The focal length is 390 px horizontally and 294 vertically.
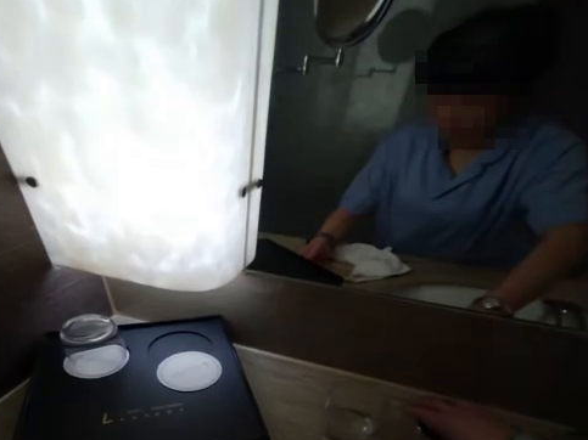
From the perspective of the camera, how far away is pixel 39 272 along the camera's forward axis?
1.561 feet

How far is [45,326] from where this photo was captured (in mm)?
491

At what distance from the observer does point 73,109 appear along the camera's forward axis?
1.197 feet

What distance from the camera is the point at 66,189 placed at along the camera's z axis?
0.420 meters

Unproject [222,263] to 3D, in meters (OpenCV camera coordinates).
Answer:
(-0.086, 0.069, 0.462)

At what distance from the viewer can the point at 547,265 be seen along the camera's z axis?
69.8cm

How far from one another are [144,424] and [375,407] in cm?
30.6

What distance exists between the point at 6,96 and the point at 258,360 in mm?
534

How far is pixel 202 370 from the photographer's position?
1.461 ft

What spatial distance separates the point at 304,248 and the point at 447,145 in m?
0.377

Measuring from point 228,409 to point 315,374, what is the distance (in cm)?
19.7

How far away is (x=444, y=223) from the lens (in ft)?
3.317

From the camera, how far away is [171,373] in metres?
0.435

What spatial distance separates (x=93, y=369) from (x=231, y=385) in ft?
0.610

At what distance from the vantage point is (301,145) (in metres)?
1.626

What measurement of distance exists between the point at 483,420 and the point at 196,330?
1.272ft

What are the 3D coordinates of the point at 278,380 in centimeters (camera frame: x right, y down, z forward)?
(-1.9, 31.8, 52.8)

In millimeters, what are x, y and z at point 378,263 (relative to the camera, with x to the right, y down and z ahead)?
(206, 143, 976)
